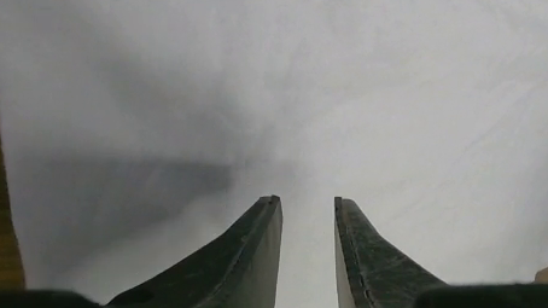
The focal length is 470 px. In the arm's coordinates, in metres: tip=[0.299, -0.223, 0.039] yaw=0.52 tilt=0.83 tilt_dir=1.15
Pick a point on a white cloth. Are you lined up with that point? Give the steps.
White cloth: pixel (219, 34)
Where the gripper would land if lowered vertically: (256, 175)
Gap right in the picture ≈ -0.011 m
Gap up in the picture ≈ 0.051 m
Picture right, in the arm's axes = (cos(yaw), sin(yaw)) = (cos(0.52), sin(0.52)) = (0.868, 0.497)
Picture up, in the arm's axes = (-sin(yaw), cos(yaw)) = (-0.497, 0.868)
Move = gap right × picture right + gap up × picture up = -0.011 × (0.868, 0.497) + 0.051 × (-0.497, 0.868) = (-0.035, 0.039) m
Target = tip + move = (0.299, -0.223) + (-0.035, 0.039) = (0.264, -0.184) m
Length of the move = √((-0.035)² + 0.039²) = 0.052 m
Lined up (within 0.02 m)? 0.052 ≥ 0.02, so no
